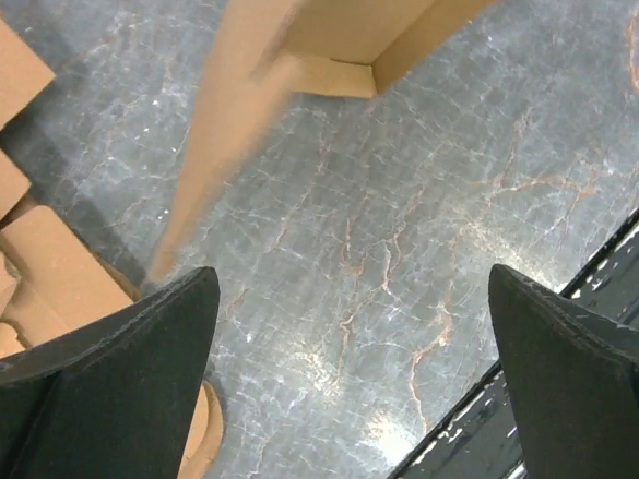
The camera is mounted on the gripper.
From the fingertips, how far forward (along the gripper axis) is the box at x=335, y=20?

around 25.5 centimetres

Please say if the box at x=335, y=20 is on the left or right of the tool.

left

